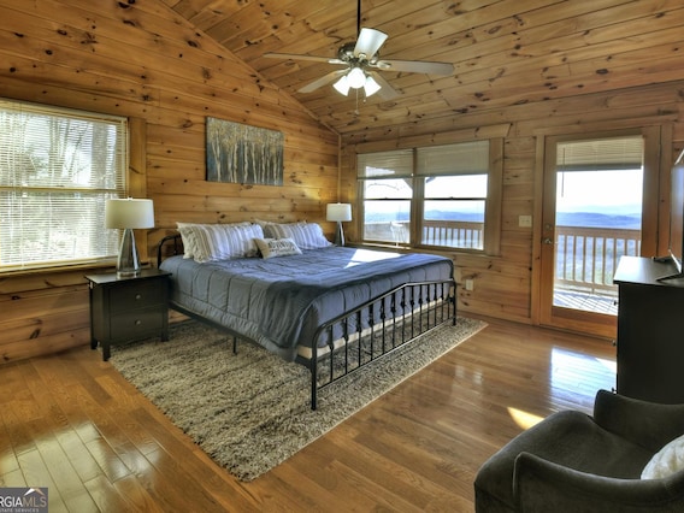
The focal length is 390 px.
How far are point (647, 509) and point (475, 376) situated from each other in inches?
82.0

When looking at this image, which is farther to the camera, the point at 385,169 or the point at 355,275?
the point at 385,169

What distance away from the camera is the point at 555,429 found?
52.8 inches

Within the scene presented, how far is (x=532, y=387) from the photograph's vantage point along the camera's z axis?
274 cm

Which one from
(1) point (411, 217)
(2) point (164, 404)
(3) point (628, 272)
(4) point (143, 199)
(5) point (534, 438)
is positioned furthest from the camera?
(1) point (411, 217)

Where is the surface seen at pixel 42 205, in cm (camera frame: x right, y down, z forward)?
(-250, -43, 337)

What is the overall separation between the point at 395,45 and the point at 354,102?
1.38m

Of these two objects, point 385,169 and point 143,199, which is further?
point 385,169

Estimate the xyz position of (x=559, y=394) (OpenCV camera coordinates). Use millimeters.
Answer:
(1496, 948, 2634)

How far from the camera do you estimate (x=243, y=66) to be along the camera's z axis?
460 centimetres

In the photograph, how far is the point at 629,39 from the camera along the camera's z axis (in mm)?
2956

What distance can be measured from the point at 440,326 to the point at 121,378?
2863 mm

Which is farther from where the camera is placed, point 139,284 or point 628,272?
point 139,284

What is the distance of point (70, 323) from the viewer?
11.7 feet

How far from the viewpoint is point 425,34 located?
3.44 m

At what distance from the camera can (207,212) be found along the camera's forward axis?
445cm

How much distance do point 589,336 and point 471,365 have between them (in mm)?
1578

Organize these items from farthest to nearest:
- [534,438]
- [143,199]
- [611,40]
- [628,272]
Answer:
[143,199] > [611,40] > [628,272] > [534,438]

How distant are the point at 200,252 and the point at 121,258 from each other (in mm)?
668

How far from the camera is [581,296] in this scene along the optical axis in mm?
4341

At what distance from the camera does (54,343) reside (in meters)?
3.48

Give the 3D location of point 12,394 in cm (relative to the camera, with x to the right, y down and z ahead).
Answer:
(-221, 93, 272)

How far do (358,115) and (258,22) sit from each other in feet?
5.73
